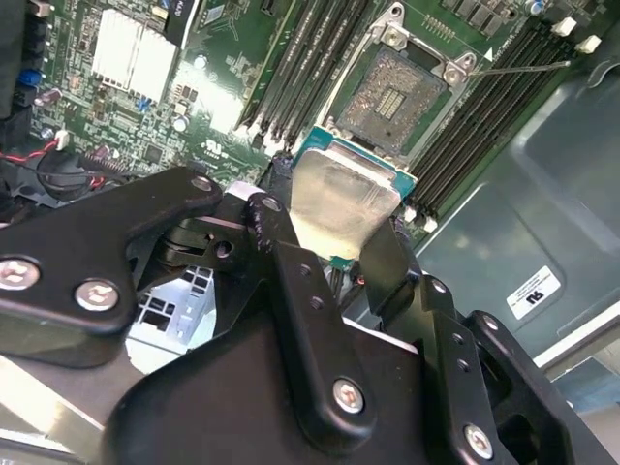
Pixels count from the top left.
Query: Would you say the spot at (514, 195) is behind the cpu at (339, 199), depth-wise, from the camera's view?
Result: yes
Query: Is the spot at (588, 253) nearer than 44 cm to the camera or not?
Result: yes
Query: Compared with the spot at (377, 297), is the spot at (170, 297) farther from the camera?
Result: yes
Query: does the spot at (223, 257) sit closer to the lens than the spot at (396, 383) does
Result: no
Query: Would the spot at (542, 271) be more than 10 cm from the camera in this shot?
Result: yes
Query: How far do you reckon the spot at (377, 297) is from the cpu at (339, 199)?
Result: 3.9 cm
